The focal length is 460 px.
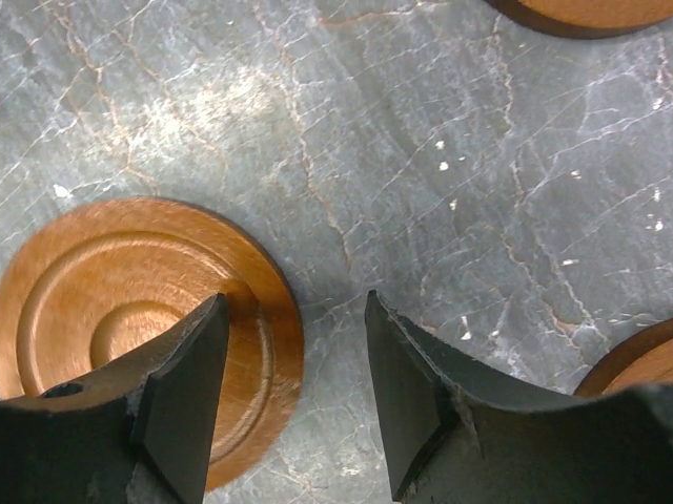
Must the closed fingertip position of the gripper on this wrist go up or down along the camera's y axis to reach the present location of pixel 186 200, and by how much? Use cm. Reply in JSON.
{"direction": "up", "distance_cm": 3.5}

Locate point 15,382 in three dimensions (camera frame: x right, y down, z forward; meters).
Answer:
(-0.114, 0.046, 0.151)

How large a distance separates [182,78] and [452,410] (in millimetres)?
133

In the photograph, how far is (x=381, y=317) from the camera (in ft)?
0.41

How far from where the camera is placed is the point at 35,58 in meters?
0.14

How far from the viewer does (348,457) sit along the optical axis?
172 millimetres

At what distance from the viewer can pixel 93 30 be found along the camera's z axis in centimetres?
14.4

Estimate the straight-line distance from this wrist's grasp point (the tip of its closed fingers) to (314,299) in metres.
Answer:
0.01

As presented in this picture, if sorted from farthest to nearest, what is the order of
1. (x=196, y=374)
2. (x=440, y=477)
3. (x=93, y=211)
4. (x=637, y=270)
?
(x=637, y=270) > (x=93, y=211) > (x=196, y=374) > (x=440, y=477)

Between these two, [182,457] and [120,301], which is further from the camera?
[120,301]

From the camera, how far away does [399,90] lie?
15.2 centimetres

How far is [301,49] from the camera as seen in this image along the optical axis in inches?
5.85

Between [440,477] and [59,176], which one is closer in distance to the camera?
[440,477]

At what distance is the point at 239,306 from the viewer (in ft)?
0.51

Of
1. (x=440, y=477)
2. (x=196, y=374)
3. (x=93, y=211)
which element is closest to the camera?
(x=440, y=477)

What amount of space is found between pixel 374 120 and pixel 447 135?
25mm

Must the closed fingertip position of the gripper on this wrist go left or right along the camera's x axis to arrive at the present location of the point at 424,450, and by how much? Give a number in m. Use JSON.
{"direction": "right", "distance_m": 0.029}

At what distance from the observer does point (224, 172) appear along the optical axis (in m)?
0.15

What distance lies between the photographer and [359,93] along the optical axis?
0.15 m

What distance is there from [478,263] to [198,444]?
10.9cm

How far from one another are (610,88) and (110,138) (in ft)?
0.55

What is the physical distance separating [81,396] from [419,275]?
118 millimetres

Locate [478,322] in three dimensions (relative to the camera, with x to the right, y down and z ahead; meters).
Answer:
(0.050, 0.025, 0.166)

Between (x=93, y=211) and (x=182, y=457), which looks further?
(x=93, y=211)

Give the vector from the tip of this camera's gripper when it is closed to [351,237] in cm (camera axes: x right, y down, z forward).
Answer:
(1.8, -2.2, 1.0)

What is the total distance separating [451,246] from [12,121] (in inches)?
6.19

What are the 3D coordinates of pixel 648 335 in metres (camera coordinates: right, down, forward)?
(0.108, 0.029, 0.166)
